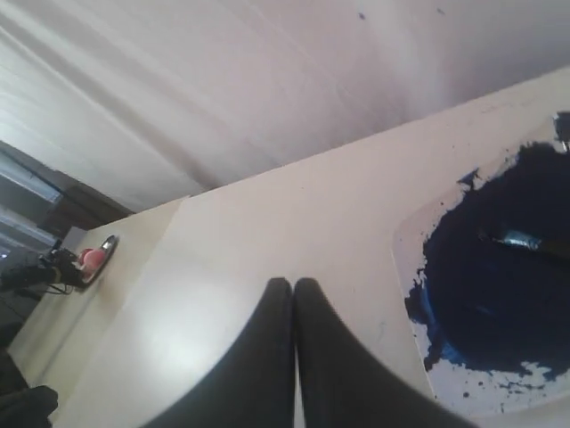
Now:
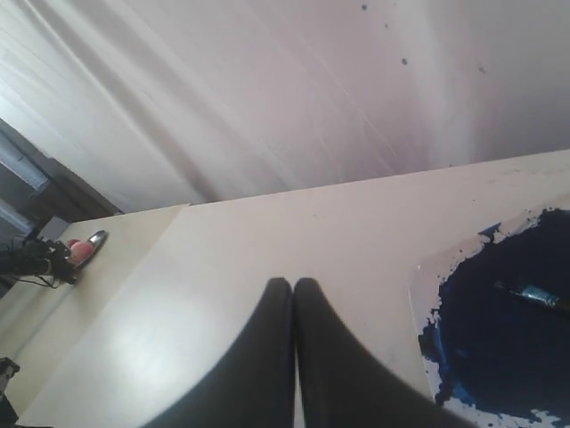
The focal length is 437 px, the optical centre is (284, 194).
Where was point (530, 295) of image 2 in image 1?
[512, 241]
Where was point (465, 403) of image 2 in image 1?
[454, 363]
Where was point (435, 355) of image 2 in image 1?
[423, 316]
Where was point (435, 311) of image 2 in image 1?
[421, 271]
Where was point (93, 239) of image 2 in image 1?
[105, 245]
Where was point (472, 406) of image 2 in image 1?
[462, 365]
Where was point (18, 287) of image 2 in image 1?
[45, 299]
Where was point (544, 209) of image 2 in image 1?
[521, 146]
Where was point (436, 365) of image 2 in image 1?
[425, 327]
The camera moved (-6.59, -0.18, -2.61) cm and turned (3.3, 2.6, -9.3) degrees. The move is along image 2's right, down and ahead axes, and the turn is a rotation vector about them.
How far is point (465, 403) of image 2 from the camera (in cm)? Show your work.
Match in image 1: (454, 363)
Lens distortion: small
Without the rotation = (454, 363) rotated by (-3.3, -2.6, 9.3) degrees = (404, 414)
Shift in x = 404 - 465 = -61 px
Pixels from centre = 404 - 284 = 120 px
Depth = (focal length * move right - pixels from centre * move ahead) / shift = (437 * (-6.59) - 120 * (-2.61)) / (-61) = (-2879.83 - (-313.2)) / (-61) = -2566.63 / (-61) = 42.1 cm
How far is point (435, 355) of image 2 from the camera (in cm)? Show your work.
Match in image 1: (423, 316)
Lens distortion: small
Without the rotation = (423, 316) rotated by (-3.3, -2.6, 9.3) degrees = (380, 361)
Shift in x = 380 - 435 = -55 px
Pixels from centre = 380 - 284 = 96 px
Depth = (focal length * move right - pixels from centre * move ahead) / shift = (437 * (-6.59) - 96 * (-2.61)) / (-55) = (-2879.83 - (-250.56)) / (-55) = -2629.27 / (-55) = 47.8 cm
